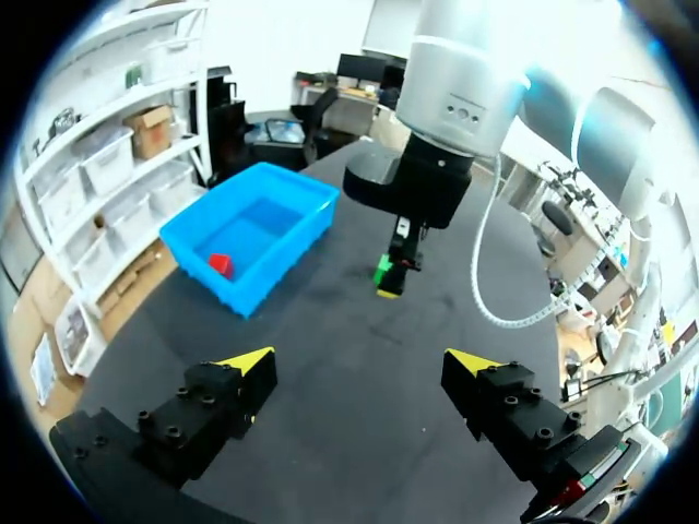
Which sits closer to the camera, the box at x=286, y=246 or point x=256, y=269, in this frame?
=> Point x=256, y=269
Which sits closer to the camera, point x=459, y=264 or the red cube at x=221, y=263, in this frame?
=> The red cube at x=221, y=263
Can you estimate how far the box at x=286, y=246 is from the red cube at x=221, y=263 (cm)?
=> 9.2 centimetres
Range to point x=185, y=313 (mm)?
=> 230 millimetres
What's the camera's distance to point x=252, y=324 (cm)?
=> 24.9 centimetres
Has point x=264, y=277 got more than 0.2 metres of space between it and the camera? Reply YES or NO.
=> YES
